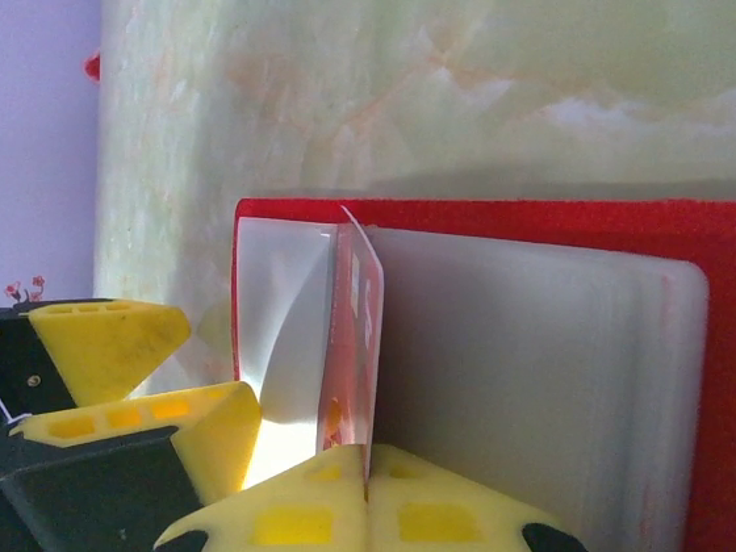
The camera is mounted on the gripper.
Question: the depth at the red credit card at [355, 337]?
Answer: Roughly 10.9 centimetres.

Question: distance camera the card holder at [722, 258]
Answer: Roughly 6.0 centimetres.

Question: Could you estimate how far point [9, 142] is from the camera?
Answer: Roughly 53.3 centimetres.

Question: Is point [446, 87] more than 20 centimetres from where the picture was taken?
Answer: Nope.

